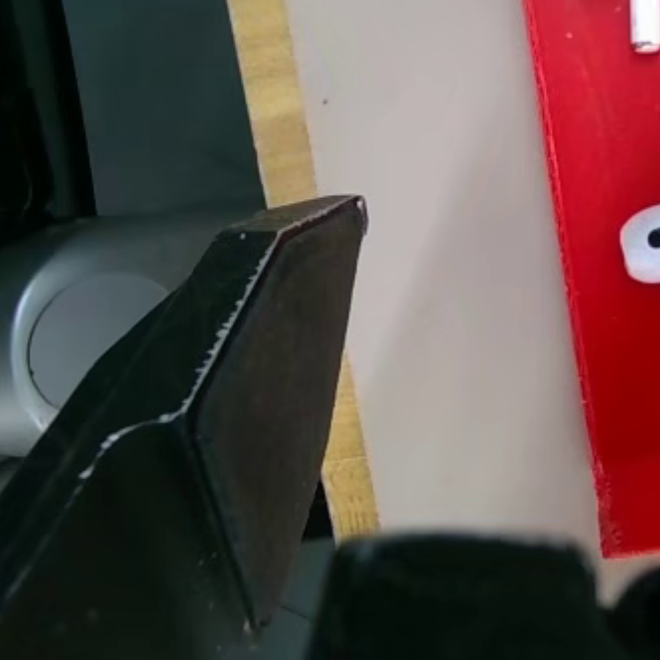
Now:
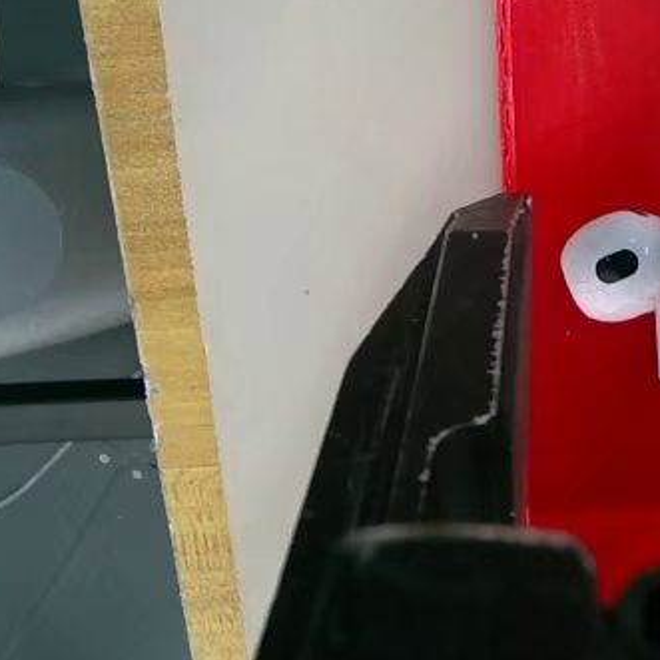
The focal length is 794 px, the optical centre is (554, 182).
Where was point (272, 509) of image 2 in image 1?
[407, 482]
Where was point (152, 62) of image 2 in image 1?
[303, 156]
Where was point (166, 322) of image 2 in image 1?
hidden
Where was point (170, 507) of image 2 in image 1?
[329, 493]
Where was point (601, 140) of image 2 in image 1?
[620, 173]
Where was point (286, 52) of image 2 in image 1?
[394, 139]
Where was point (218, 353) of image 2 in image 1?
[360, 363]
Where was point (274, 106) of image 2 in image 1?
[389, 177]
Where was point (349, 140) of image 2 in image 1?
[443, 195]
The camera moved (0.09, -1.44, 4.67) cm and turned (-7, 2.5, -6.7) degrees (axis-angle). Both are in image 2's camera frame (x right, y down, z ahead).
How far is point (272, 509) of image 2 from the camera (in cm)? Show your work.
In image 1: (407, 482)
Lens distortion: small
Without the rotation = (407, 482) rotated by (7, -2.5, 6.7) degrees = (349, 358)
Shift in y = 358 - 509 = -151 px
Pixels from centre = 358 - 182 = 176 px
Depth = (focal length * move down - pixels from centre * move ahead) / shift = (794 * (-1.44) - 176 * 4.67) / (-151) = (-1143.36 - 821.92) / (-151) = -1965.28 / (-151) = 13.0 cm
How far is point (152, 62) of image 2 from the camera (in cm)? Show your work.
In image 1: (303, 156)
Lens distortion: small
Without the rotation = (303, 156) rotated by (7, -2.5, 6.7) degrees = (271, 25)
Shift in x = 271 - 152 = 119 px
Pixels from centre = 271 - 554 = -283 px
Depth = (focal length * move right - pixels from centre * move ahead) / shift = (794 * 0.09 - (-283) * 4.67) / 119 = (71.46 - (-1321.61)) / 119 = 1393.07 / 119 = 11.7 cm
